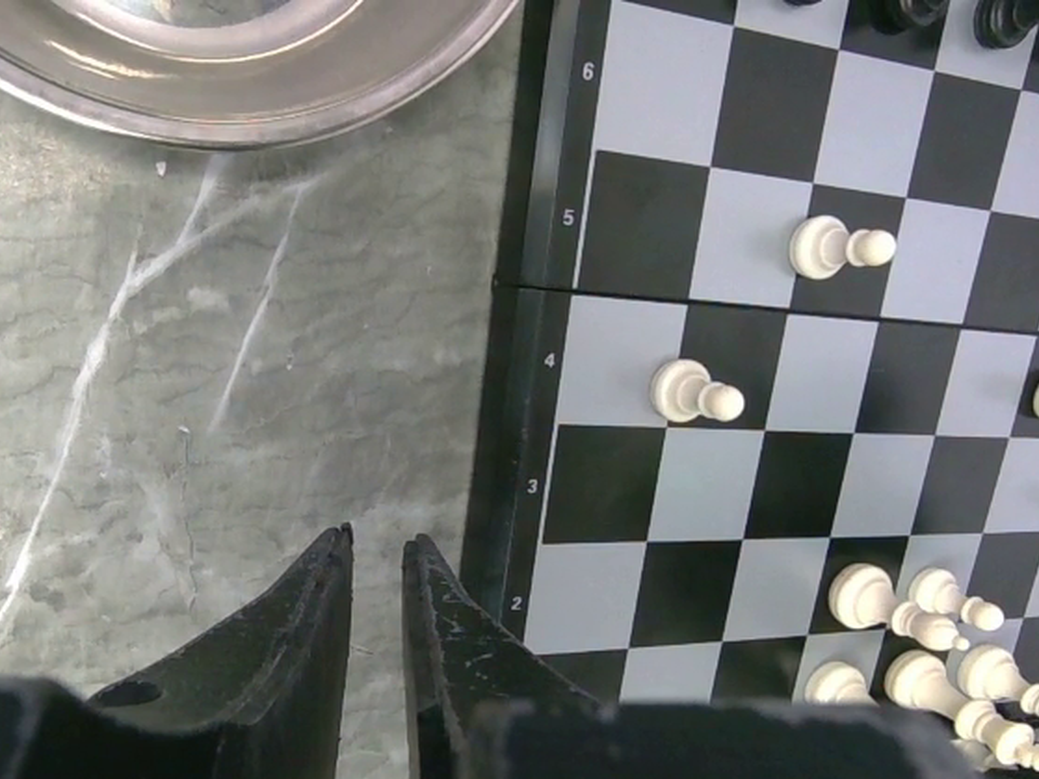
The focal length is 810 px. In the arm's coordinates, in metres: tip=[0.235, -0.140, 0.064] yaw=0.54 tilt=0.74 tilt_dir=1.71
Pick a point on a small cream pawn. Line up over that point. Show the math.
Small cream pawn: at (686, 395)
Spot straight below the gripper: (311, 475)
Gap right in the picture ≈ 0.090 m
Gap up in the picture ≈ 0.021 m
Picture right, in the arm's axes = (cos(yaw), sin(yaw)) = (cos(0.54), sin(0.54)) = (0.858, 0.514)
Picture up, in the arm's axes = (-sin(yaw), cos(yaw)) = (-0.514, 0.858)
Move = gap right × picture right + gap up × picture up = 0.090 × (0.858, 0.514) + 0.021 × (-0.514, 0.858) = (0.066, 0.064) m
New position = tip + move = (0.235, -0.140) + (0.066, 0.064) = (0.301, -0.076) m
Length of the move = √(0.066² + 0.064²) = 0.092 m
Lined up before moving (within 0.02 m)? 0.092 ≥ 0.02, so no
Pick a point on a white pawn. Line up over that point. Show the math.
White pawn: at (824, 246)
Spot straight below the gripper: (311, 475)
Gap right in the picture ≈ 0.125 m
Gap up in the picture ≈ 0.058 m
Picture right, in the arm's axes = (cos(yaw), sin(yaw)) = (cos(0.54), sin(0.54)) = (0.858, 0.514)
Picture up, in the arm's axes = (-sin(yaw), cos(yaw)) = (-0.514, 0.858)
Move = gap right × picture right + gap up × picture up = 0.125 × (0.858, 0.514) + 0.058 × (-0.514, 0.858) = (0.077, 0.114) m
New position = tip + move = (0.235, -0.140) + (0.077, 0.114) = (0.312, -0.026) m
Length of the move = √(0.077² + 0.114²) = 0.138 m
Lined up before moving (within 0.02 m)? 0.138 ≥ 0.02, so no
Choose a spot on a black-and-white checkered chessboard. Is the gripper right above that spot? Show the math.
Black-and-white checkered chessboard: at (753, 116)
Spot straight below the gripper: (311, 475)
Gap right in the picture ≈ 0.105 m
Gap up in the picture ≈ 0.088 m
Picture right, in the arm's axes = (cos(yaw), sin(yaw)) = (cos(0.54), sin(0.54)) = (0.858, 0.514)
Picture up, in the arm's axes = (-sin(yaw), cos(yaw)) = (-0.514, 0.858)
Move = gap right × picture right + gap up × picture up = 0.105 × (0.858, 0.514) + 0.088 × (-0.514, 0.858) = (0.045, 0.129) m
New position = tip + move = (0.235, -0.140) + (0.045, 0.129) = (0.280, -0.011) m
Length of the move = √(0.045² + 0.129²) = 0.137 m
Lined up (within 0.02 m)? 0.137 ≥ 0.02, so no
